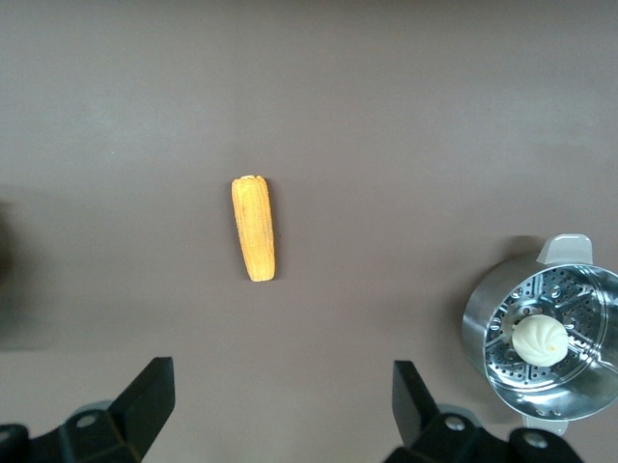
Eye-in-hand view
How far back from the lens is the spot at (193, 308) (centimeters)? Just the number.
59.3

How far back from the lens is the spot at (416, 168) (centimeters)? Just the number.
55.9

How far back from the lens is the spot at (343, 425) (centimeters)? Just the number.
63.0

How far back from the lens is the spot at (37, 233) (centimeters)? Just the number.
57.0

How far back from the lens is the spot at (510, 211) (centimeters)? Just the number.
57.1

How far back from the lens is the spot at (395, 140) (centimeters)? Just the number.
55.2

